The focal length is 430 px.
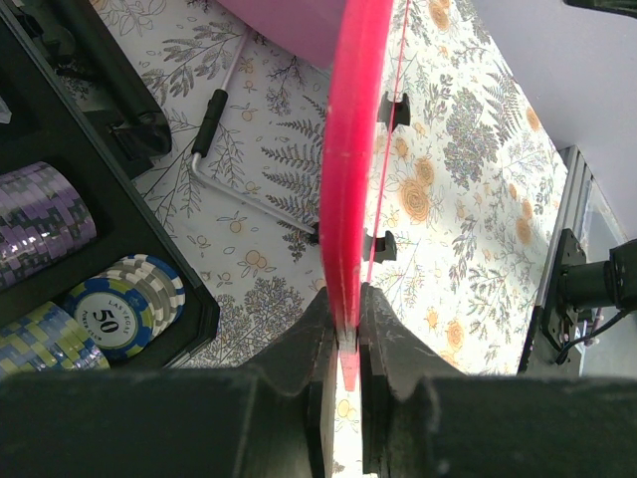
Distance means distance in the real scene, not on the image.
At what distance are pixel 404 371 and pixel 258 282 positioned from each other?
23.6cm

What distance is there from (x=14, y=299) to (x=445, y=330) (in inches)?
13.56

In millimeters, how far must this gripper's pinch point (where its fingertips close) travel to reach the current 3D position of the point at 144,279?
105

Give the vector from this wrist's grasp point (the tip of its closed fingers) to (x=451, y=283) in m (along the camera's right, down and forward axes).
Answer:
(0.126, 0.026, 0.286)

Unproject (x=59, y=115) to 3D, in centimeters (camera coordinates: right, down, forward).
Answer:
(-11.7, -5.6, 20.5)

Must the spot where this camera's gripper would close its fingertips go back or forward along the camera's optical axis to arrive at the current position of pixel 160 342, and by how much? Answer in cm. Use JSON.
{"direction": "forward", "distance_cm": 6.0}

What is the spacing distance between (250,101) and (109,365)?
0.215 metres

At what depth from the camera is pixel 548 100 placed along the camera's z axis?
0.716 metres

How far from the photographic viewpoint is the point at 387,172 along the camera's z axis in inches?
16.20

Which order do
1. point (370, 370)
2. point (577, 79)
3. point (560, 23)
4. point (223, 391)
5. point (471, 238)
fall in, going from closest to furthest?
point (223, 391)
point (370, 370)
point (471, 238)
point (560, 23)
point (577, 79)

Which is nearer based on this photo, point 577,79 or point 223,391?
point 223,391

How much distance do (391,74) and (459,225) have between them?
179 mm

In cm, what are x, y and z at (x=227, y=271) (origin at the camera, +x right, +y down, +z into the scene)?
(-6.0, 2.2, 29.1)

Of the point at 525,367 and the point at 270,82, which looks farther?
the point at 525,367

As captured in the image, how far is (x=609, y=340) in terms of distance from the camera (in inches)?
25.55

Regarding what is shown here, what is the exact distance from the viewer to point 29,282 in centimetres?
18.3

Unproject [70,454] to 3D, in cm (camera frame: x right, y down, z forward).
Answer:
(-1.7, 1.5, 3.2)

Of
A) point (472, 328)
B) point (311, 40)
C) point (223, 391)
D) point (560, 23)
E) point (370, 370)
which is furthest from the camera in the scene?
point (560, 23)

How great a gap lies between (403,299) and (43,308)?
279 mm

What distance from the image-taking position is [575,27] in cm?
62.1

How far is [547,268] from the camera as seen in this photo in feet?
1.875

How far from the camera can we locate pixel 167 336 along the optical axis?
211mm

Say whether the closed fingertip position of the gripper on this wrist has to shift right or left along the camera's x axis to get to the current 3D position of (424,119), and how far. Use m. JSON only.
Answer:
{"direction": "right", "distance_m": 0.107}

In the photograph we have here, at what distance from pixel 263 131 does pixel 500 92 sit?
428mm

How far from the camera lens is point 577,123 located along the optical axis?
2.368 feet

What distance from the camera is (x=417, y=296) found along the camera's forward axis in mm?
397

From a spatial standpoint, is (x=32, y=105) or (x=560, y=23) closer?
(x=32, y=105)
